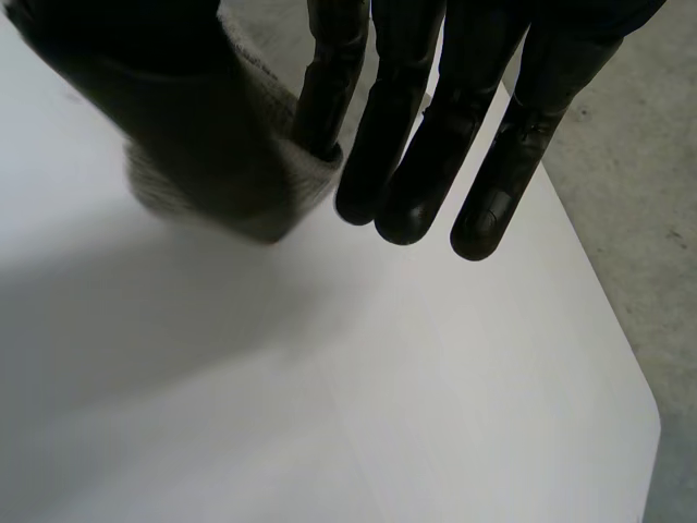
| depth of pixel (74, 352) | 16.1 centimeters. |
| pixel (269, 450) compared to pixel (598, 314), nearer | Pixel (269, 450). |
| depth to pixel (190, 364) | 18.7 centimeters. |
